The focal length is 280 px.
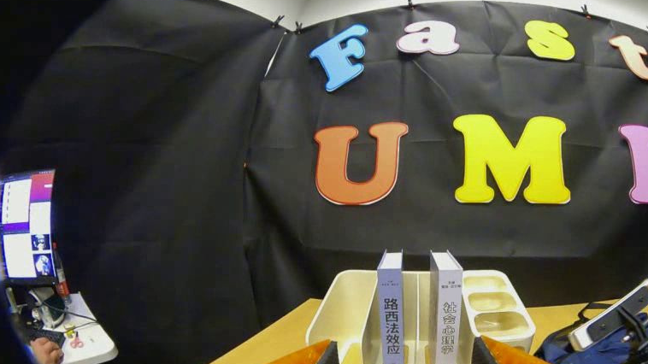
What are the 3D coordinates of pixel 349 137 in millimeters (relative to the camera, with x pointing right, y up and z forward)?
(73, 161, 846)

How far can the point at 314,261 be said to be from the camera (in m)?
0.82

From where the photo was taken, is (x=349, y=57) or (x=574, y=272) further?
(x=349, y=57)

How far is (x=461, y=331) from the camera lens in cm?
30.7

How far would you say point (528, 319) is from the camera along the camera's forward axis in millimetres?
250

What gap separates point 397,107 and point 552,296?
81.2cm

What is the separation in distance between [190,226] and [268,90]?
61.9 centimetres

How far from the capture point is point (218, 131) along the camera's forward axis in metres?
0.88

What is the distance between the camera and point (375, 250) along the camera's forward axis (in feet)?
2.42

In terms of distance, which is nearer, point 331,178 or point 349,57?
point 331,178

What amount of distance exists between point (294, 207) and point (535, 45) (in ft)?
3.41

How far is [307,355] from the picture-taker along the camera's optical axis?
11.5 cm

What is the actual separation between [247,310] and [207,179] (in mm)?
514

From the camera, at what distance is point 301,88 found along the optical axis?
3.208 ft

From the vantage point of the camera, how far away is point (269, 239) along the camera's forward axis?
2.954ft

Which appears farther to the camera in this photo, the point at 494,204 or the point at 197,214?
the point at 197,214

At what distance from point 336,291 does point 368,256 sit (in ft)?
0.98

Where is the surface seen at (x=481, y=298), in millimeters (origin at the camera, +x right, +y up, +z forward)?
(256, -219, 353)

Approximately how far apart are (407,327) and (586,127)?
815mm

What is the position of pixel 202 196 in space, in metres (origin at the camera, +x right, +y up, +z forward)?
(-0.396, -0.034, 0.812)

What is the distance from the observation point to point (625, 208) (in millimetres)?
400
